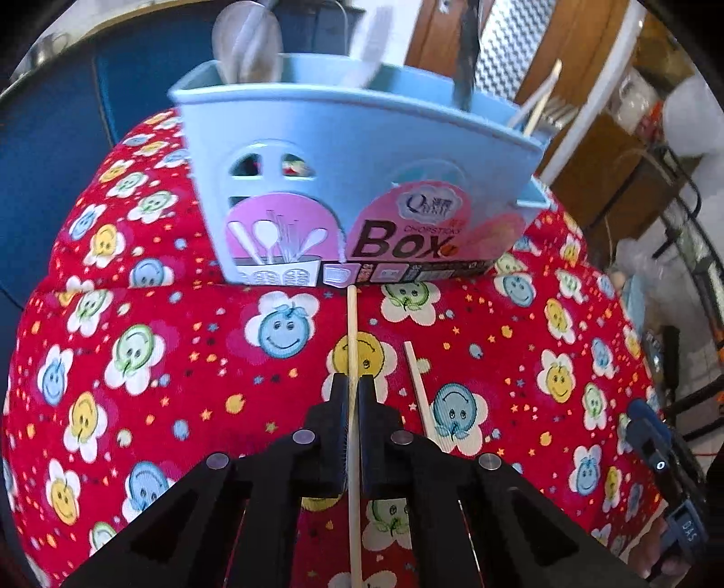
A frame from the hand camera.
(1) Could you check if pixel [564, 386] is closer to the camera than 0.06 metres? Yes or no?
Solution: No
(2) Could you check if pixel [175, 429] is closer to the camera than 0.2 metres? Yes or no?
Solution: Yes
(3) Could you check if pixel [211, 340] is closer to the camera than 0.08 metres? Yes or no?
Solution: No
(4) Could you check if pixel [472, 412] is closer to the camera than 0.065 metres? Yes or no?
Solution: No
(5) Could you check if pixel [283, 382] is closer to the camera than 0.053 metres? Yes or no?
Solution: No
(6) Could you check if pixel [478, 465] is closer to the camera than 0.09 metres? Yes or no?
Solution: Yes
